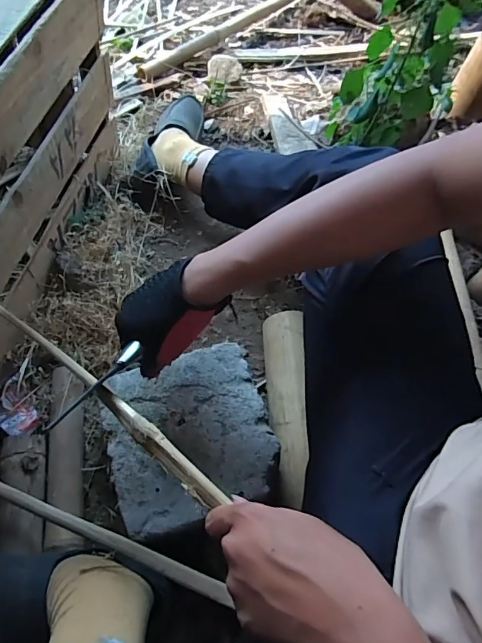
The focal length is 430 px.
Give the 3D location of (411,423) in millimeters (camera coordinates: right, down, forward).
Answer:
(162, 102, 478)

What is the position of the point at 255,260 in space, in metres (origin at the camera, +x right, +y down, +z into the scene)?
(0.007, -0.058, 0.418)

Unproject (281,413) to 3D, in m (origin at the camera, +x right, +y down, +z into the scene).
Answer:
(0.042, 0.118, 0.578)

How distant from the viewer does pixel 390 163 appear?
41.3 cm

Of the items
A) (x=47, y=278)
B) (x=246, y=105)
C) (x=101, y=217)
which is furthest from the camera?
(x=246, y=105)

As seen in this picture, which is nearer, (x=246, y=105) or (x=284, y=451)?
(x=284, y=451)

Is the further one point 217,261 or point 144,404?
point 144,404

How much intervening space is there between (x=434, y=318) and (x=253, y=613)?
0.36 metres

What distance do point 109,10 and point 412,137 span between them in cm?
91.7

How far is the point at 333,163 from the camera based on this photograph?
1.838 ft

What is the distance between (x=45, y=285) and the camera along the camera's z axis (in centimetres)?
65.6

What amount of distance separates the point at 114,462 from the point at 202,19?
123.6 centimetres

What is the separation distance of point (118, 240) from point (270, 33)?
83.6 cm

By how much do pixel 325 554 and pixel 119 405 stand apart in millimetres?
223

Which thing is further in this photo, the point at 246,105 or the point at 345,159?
the point at 246,105

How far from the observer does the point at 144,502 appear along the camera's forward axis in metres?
0.47

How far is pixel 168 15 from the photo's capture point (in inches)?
47.90

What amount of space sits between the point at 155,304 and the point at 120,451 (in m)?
0.19

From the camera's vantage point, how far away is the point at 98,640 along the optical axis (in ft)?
1.07

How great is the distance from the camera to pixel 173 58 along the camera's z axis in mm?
1038

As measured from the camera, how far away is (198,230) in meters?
0.82

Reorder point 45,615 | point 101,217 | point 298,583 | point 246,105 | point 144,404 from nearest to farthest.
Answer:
point 298,583 < point 45,615 < point 144,404 < point 101,217 < point 246,105

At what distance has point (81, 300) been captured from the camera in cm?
64.9
